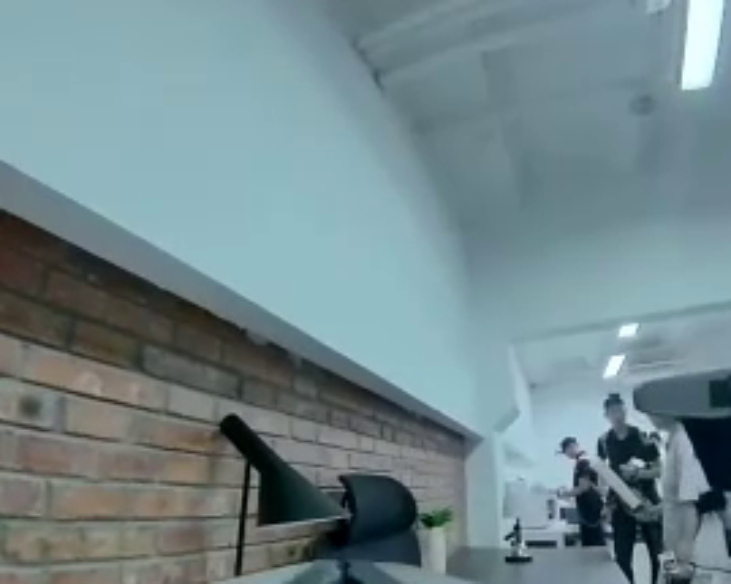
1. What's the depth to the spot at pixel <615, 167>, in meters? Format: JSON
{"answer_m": 2.825}
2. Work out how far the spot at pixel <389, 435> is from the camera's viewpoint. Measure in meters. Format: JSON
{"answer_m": 1.475}
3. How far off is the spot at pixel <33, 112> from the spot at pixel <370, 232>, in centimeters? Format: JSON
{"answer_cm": 101.3}
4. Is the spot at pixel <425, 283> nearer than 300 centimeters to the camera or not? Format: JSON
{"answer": true}
